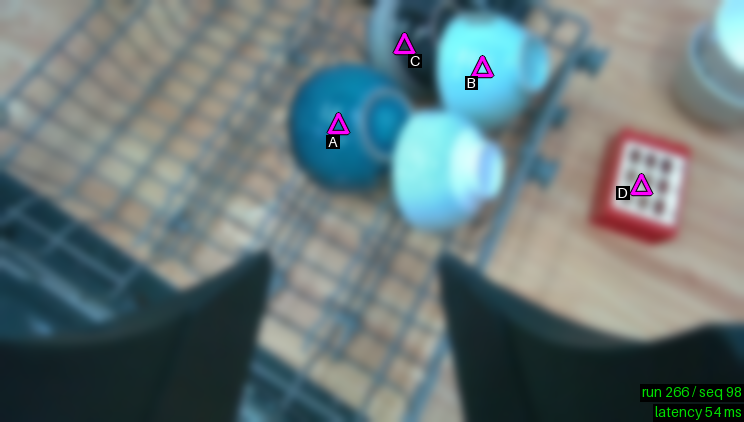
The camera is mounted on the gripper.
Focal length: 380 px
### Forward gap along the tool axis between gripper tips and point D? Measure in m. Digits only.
0.168

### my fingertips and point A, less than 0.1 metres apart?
no

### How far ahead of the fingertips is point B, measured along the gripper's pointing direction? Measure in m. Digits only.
0.226

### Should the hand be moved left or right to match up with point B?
right

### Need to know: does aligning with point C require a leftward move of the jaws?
no

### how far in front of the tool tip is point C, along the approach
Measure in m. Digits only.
0.260

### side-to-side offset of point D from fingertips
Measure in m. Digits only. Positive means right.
+0.265

